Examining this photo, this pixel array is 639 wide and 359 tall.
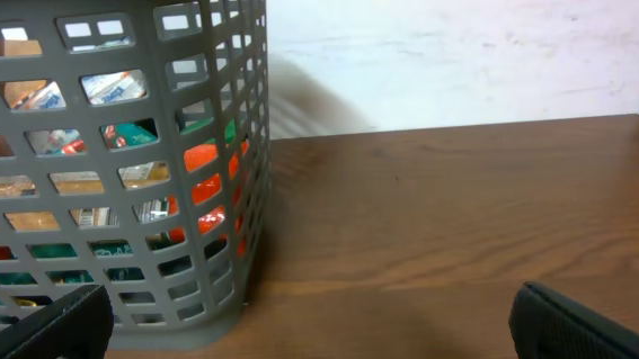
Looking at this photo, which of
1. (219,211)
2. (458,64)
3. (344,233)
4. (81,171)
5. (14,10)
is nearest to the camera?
(14,10)

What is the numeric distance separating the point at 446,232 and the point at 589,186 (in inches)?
8.12

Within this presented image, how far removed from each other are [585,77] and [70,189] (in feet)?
2.31

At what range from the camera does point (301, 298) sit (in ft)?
1.05

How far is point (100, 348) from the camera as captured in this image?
0.289 feet

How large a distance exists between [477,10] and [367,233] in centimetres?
37.3

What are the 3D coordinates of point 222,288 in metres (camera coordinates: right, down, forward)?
(-0.071, 0.080, 0.264)

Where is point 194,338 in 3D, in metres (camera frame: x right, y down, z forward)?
(-0.098, 0.124, 0.282)

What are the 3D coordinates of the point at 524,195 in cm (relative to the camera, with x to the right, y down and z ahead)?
(24.4, 1.9, 43.6)

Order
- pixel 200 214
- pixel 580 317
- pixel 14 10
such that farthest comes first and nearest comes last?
1. pixel 200 214
2. pixel 14 10
3. pixel 580 317

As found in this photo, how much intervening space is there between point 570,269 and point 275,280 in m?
0.27

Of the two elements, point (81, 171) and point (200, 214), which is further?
point (200, 214)

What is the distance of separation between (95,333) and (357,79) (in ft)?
1.77

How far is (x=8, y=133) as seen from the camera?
0.542 ft

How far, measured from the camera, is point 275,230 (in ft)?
1.34

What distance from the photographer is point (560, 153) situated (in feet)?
1.70

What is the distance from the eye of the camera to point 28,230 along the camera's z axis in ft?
0.67

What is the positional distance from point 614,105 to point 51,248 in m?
0.78

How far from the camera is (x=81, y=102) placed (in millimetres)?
161

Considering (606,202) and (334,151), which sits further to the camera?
(334,151)

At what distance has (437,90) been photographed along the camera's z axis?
0.59 meters

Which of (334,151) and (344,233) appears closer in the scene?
(344,233)

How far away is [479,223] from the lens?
1.297 ft
